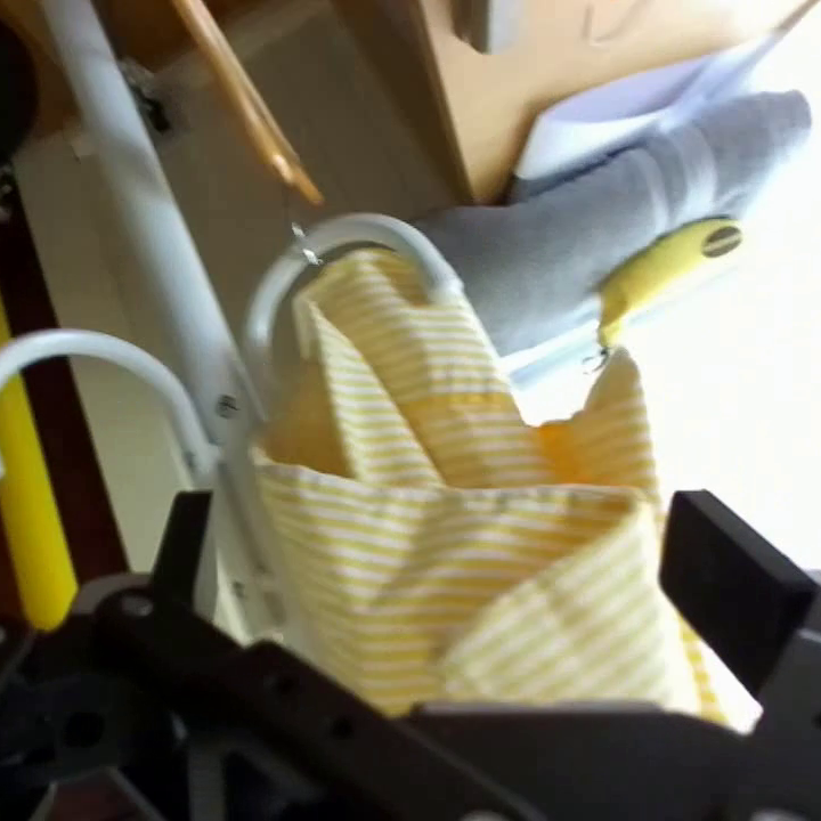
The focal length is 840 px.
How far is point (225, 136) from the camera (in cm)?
140.8
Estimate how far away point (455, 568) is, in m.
0.333
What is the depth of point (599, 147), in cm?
76.3
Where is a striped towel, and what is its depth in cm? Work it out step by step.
Location: (466, 520)
Edge pixels: (281, 541), (651, 455)
Apparent size = sqrt((651 - 281)^2 + (541 - 455)^2) = 380 px
Physical size ≈ 16.2 cm
Depth = focal length * physical size / apparent size = 840 * 16.2 / 380 = 35.8 cm
